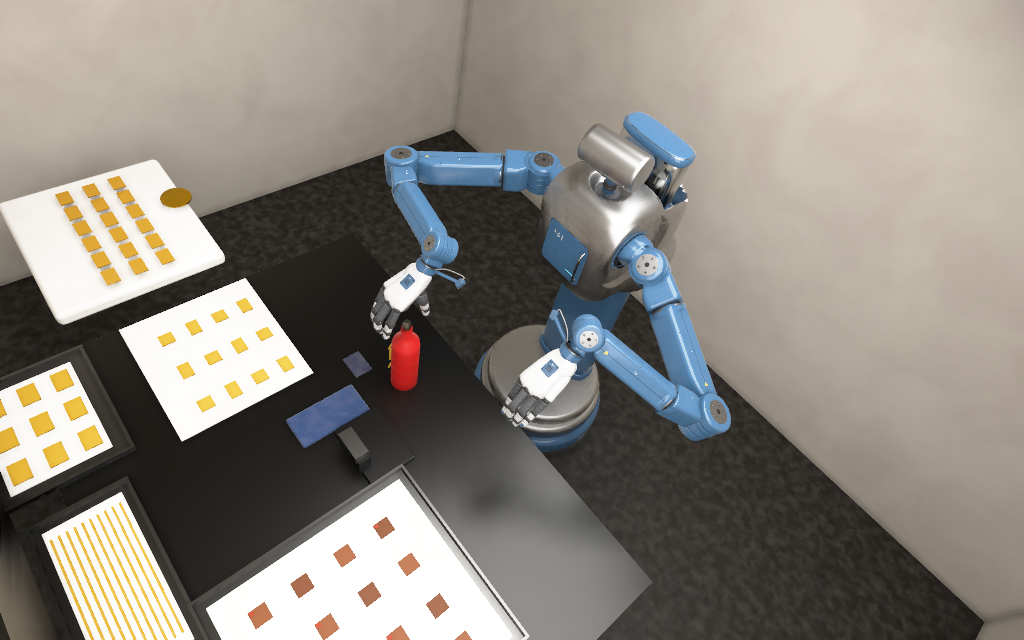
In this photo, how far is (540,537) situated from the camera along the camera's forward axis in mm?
1833

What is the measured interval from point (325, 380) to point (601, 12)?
2.115 m

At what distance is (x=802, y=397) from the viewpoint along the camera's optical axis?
2.892m

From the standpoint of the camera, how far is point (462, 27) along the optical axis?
3576 mm

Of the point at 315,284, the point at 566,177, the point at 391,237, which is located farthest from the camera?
the point at 391,237

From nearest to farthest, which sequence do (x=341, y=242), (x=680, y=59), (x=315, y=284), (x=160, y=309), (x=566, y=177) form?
(x=566, y=177), (x=315, y=284), (x=341, y=242), (x=680, y=59), (x=160, y=309)

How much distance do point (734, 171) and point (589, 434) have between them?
1391mm

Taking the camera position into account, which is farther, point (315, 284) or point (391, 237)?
point (391, 237)

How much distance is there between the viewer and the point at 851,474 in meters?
2.872

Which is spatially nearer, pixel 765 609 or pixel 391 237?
pixel 765 609

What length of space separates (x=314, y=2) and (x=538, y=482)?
2.498m

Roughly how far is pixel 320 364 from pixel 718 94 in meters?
1.966

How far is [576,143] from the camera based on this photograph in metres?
3.305

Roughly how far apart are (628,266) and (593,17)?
5.449 ft

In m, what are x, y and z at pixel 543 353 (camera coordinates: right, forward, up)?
(0.147, 2.772, -0.157)

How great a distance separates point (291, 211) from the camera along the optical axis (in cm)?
343.8

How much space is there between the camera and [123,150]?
276.3 centimetres

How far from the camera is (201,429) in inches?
72.66

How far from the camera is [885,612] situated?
262.0 centimetres

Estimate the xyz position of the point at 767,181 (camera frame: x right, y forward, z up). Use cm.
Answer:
(109.3, 253.3, 59.3)

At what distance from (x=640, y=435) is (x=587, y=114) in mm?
1696

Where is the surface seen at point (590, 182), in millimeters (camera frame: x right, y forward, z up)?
(241, 1816, 422)
